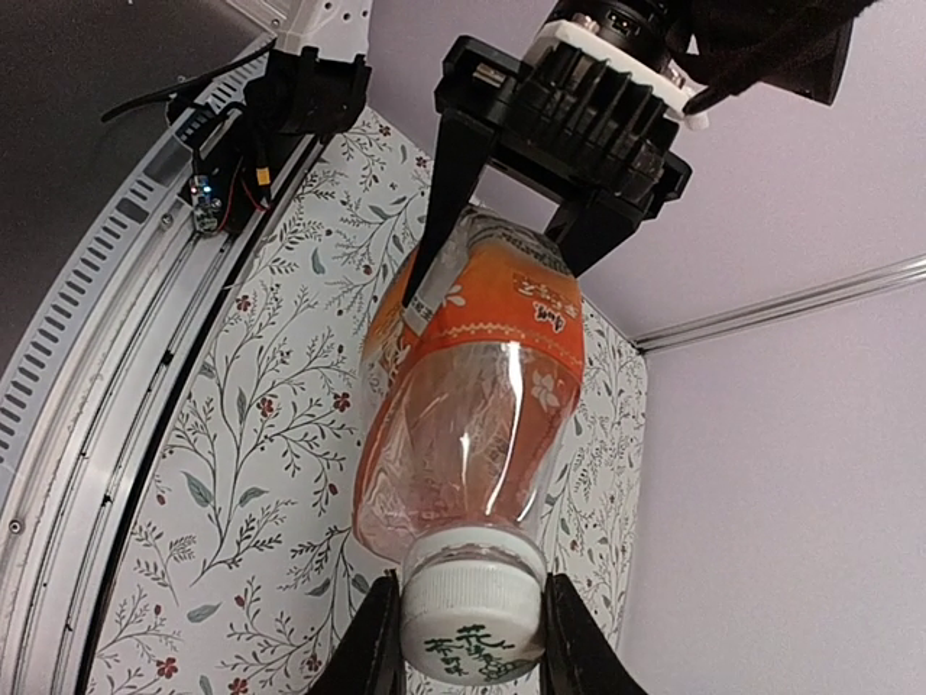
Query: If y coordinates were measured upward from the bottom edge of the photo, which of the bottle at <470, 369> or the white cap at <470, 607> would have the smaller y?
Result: The white cap.
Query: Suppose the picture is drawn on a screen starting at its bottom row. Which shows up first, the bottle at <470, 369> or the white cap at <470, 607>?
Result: The white cap.
